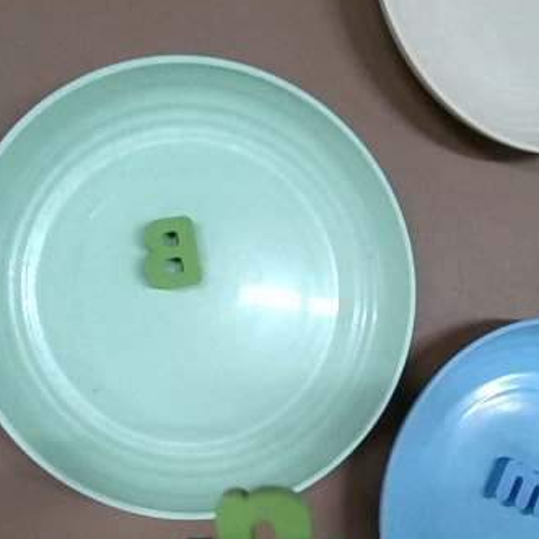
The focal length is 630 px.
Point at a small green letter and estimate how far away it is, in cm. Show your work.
Pixel: (173, 261)
Edges: (172, 217), (172, 289)
Span in pixels = 289 − 217 = 72 px
Physical span ≈ 3.1 cm
Depth = focal length × physical span ÷ span in pixels = 630 × 3.1 ÷ 72 = 27.1 cm
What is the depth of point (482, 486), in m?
0.339
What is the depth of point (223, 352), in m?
0.292
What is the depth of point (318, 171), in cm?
29.5
